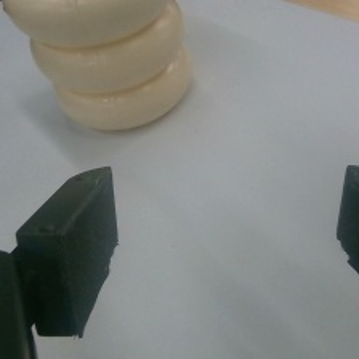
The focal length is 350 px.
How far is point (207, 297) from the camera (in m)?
0.174
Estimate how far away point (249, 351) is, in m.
0.157
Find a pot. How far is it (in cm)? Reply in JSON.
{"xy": [108, 60], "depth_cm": 20.4}
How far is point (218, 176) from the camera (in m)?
0.218
